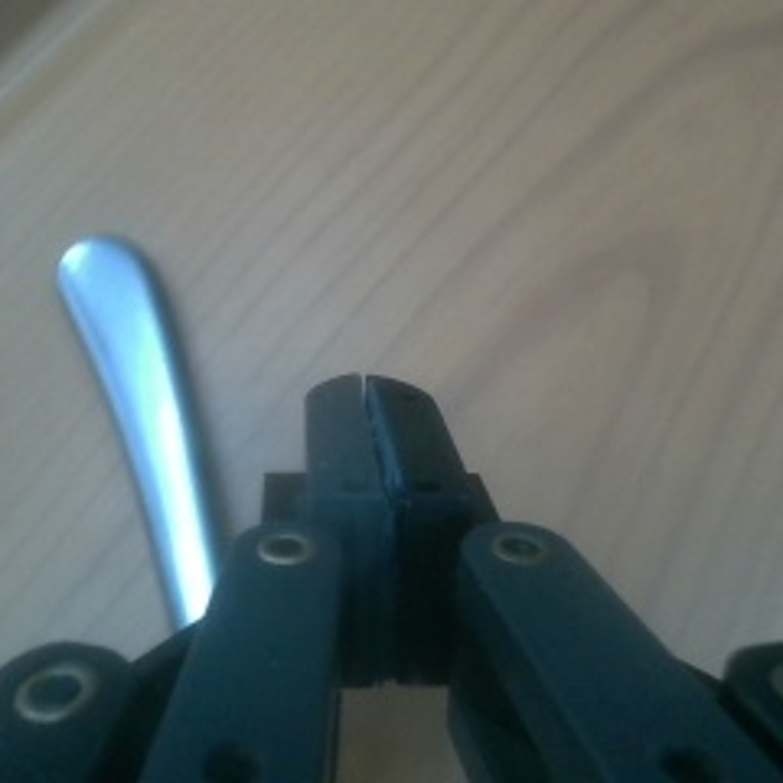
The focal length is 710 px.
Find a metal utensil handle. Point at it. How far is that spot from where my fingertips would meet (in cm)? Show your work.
Where the fingertips would meet: at (354, 438), depth: about 11.4 cm
Metal utensil handle: at (132, 373), depth: about 12.8 cm
Ahead = object depth - fingertip depth = 12.8 - 11.4 = 1.4 cm
Right of the fingertips: about -3.9 cm
Down from the fingertips: about -1.1 cm
Straight-line distance = sqrt(ahead^2 + right^2 + down^2) = sqrt(1.4^2 + (-3.9)^2 + (-1.1)^2) = 4.3 cm
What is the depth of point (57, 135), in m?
0.148
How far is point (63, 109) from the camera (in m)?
0.151
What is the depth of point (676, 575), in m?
0.118
